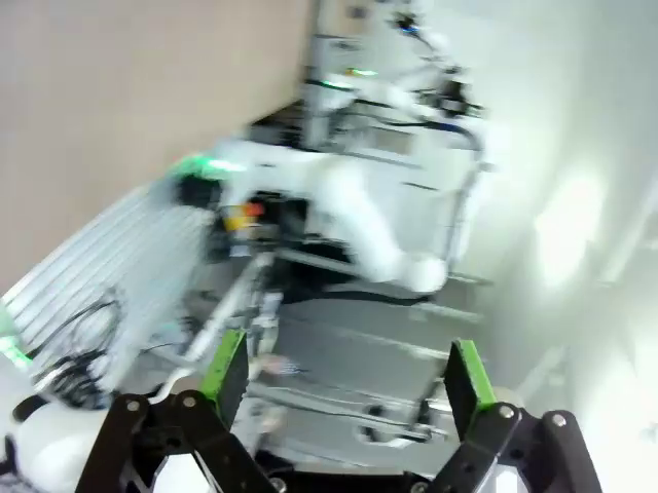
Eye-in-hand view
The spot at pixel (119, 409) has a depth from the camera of 9 cm.
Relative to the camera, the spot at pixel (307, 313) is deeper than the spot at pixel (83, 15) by 322 cm.
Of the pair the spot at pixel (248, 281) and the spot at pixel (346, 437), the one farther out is the spot at pixel (346, 437).
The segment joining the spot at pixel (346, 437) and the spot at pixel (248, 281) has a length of 197 cm.
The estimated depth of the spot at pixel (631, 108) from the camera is 194 cm.
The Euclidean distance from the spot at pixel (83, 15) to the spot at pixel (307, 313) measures 333 cm.
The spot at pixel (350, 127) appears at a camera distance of 213 cm.
